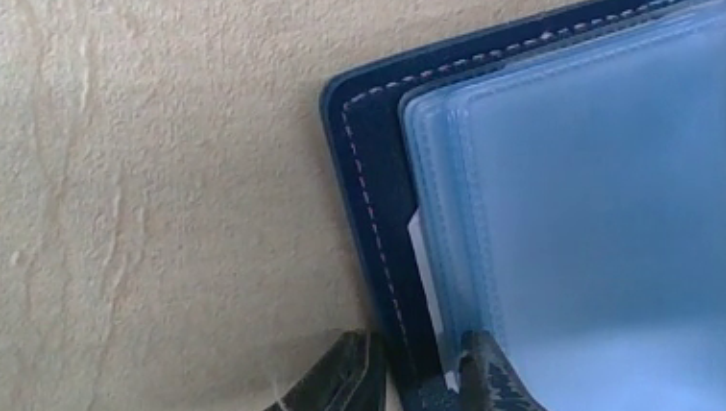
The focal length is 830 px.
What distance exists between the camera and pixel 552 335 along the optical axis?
0.151 m

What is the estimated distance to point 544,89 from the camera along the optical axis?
134 mm

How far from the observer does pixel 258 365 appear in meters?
0.151

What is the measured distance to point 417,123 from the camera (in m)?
0.133

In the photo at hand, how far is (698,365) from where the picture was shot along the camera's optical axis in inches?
6.29

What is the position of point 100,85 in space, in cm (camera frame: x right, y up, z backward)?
(-3.8, 1.8, -12.8)

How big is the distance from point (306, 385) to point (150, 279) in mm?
40

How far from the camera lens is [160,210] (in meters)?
0.136

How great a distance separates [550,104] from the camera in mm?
135

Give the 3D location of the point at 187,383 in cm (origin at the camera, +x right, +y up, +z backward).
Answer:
(-3.0, -3.1, -14.9)

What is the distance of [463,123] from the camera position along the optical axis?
0.133 metres

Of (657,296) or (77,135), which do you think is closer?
(77,135)

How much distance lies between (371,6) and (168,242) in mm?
50

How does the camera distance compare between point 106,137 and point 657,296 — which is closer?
point 106,137

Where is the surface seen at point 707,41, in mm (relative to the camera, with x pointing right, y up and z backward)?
(59, 28, -135)

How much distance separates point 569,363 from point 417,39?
68 mm

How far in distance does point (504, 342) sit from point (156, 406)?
2.46 inches

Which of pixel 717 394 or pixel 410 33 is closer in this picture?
pixel 410 33

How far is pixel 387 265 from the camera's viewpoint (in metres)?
0.142

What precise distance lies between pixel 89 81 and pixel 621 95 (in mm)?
84

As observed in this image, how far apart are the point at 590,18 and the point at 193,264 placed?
0.078m
